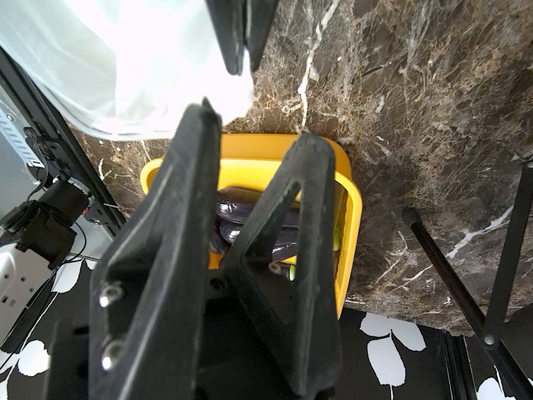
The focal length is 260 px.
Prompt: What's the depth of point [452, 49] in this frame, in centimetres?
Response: ~22.4 cm

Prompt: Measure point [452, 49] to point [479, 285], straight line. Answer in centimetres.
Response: ~36.8 cm

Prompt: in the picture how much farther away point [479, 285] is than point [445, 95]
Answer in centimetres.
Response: ~18.4 cm

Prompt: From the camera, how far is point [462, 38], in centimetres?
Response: ~21.7 cm

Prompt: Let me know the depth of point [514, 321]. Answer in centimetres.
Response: ~47.1 cm

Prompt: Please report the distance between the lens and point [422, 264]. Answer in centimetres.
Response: ~42.4 cm

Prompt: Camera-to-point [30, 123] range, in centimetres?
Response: ~37.7 cm

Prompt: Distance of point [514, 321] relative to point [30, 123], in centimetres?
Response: ~84.4 cm

